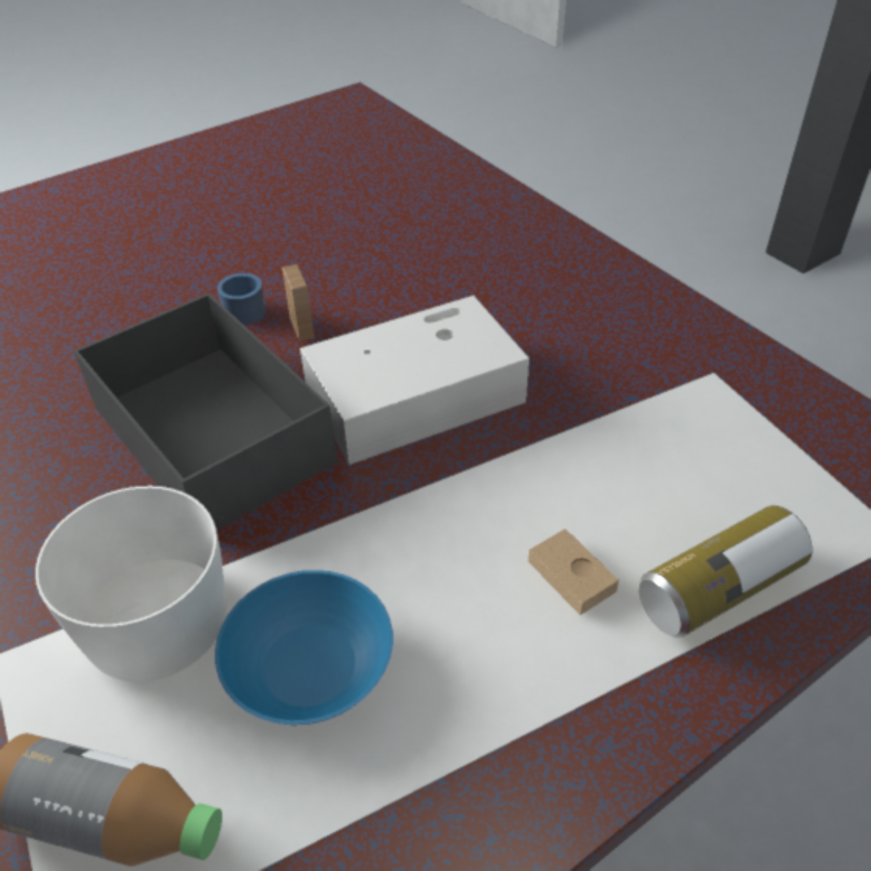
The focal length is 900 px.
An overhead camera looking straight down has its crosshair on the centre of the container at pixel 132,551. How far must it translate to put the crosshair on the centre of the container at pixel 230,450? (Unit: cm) 20.5
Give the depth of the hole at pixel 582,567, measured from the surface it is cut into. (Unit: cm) 0.3
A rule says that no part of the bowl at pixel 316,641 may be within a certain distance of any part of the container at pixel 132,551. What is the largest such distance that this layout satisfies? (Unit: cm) 1.0
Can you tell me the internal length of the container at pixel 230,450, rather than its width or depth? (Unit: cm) 20.6
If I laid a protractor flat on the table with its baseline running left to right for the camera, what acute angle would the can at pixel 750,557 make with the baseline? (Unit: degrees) 31
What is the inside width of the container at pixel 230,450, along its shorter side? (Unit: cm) 13.4
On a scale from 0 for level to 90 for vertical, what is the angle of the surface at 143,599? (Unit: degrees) 0
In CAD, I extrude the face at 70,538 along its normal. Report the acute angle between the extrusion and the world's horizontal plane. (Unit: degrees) 3
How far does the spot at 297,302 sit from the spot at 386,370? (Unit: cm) 14.8
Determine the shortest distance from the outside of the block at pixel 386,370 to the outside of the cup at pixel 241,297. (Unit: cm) 13.0
